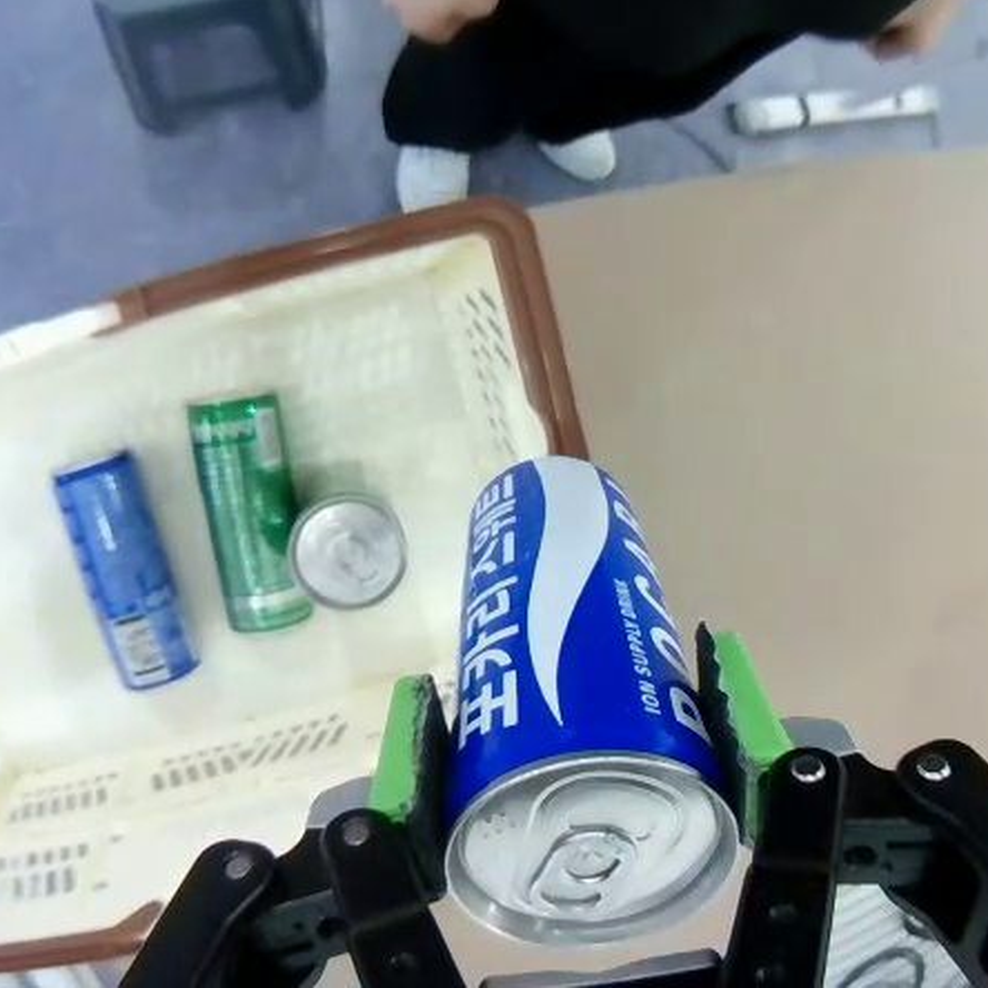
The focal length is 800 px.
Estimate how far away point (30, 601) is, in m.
0.426
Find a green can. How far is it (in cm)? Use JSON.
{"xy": [245, 508], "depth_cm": 40.9}
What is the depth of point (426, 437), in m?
0.471
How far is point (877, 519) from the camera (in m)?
0.561
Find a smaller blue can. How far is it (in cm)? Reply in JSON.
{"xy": [125, 566], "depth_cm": 39.5}
